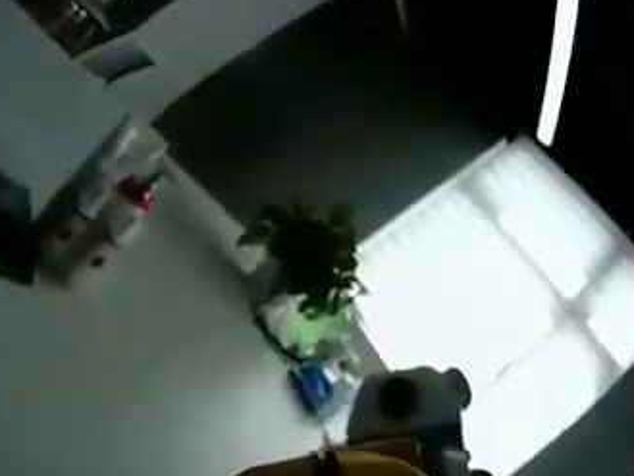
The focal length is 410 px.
| the surface at (x=278, y=43) vs the surface at (x=390, y=305) nearer | surface at (x=390, y=305) |
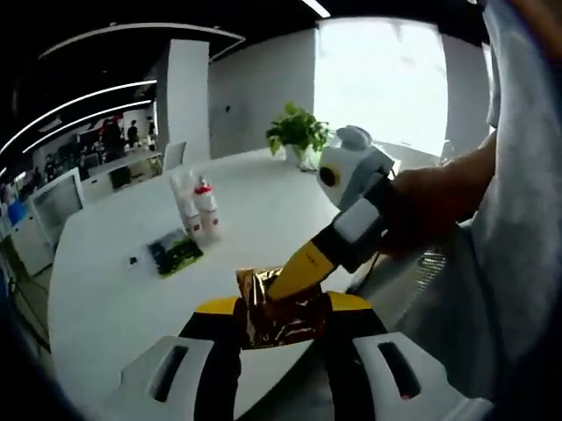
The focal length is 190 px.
| the surface at (x=337, y=163) vs the surface at (x=245, y=164) nearer | surface at (x=337, y=163) |
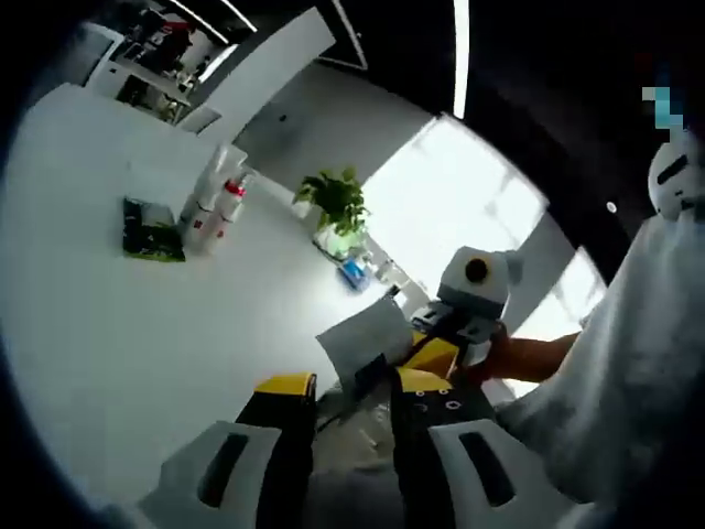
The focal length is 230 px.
| the surface at (x=204, y=206) vs the surface at (x=318, y=99) nearer | surface at (x=204, y=206) |
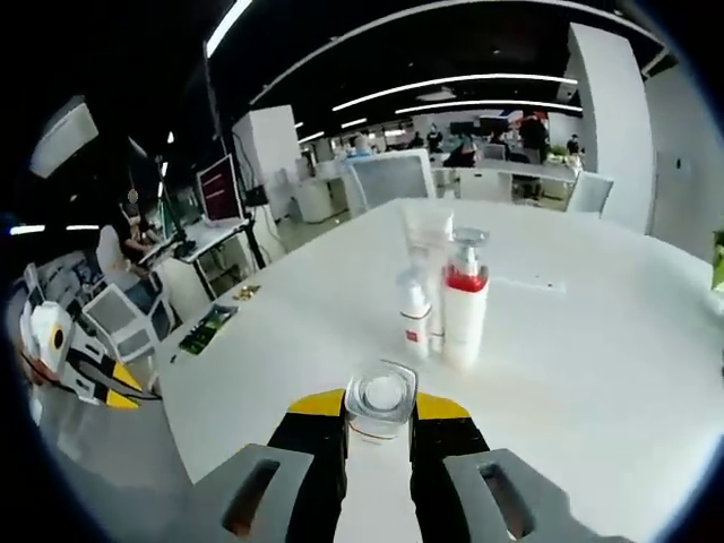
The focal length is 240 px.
| the surface at (x=249, y=119) vs the surface at (x=325, y=269) nearer | surface at (x=325, y=269) |
